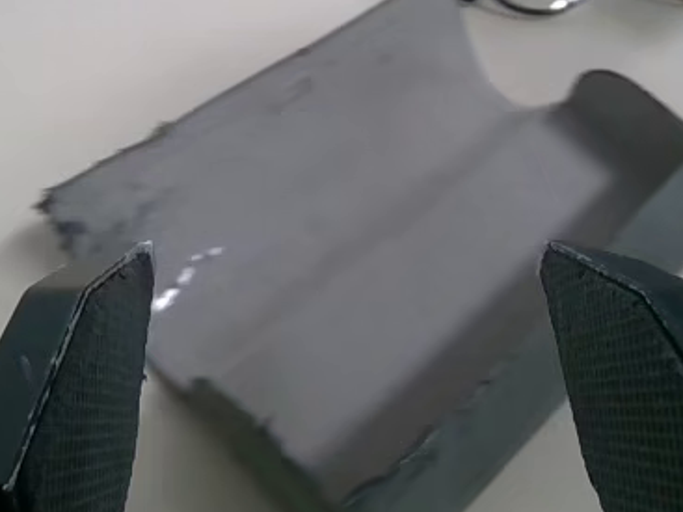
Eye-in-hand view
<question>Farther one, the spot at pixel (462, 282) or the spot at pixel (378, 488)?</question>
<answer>the spot at pixel (462, 282)</answer>
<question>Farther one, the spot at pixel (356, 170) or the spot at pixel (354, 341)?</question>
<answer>the spot at pixel (356, 170)</answer>
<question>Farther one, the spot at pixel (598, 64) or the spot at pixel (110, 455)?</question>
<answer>the spot at pixel (598, 64)</answer>
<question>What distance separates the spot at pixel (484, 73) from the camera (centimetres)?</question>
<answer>about 25.5 centimeters</answer>
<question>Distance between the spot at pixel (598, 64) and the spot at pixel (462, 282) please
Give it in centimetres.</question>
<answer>about 11.7 centimeters</answer>
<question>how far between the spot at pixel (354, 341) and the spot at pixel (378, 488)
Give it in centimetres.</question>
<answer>about 4.8 centimeters</answer>
